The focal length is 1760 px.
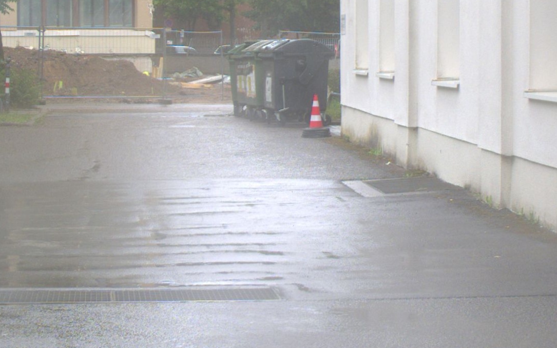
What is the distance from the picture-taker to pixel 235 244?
13.6 meters

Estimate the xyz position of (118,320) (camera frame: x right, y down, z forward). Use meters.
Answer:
(-0.92, 0.84, 10.12)

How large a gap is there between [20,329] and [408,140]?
1183cm

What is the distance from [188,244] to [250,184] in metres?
4.25

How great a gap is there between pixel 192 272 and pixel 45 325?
2641mm

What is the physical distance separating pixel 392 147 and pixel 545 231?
323 inches

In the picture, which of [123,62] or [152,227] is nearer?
[152,227]

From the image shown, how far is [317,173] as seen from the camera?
19.5 m

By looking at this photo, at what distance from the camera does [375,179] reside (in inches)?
735

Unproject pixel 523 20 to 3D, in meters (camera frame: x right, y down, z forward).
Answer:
(2.08, -1.29, 14.95)

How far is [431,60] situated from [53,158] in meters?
5.33

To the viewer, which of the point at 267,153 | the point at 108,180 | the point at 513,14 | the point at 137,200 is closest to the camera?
the point at 513,14

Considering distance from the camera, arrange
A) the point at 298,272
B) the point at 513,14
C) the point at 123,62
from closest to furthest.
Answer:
1. the point at 298,272
2. the point at 513,14
3. the point at 123,62

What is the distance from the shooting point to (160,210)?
1629cm

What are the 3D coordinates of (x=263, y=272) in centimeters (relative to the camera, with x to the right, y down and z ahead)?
(-11, 67, 1209)

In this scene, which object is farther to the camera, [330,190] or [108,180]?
[108,180]

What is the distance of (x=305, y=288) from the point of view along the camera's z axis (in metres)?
11.5

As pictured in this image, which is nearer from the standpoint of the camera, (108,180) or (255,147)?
(108,180)

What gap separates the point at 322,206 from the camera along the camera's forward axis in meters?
16.4

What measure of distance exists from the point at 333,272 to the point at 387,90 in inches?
416

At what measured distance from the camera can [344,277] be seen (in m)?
11.9

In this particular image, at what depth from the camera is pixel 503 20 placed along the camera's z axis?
50.5ft

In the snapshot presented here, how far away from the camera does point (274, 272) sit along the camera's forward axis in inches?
480
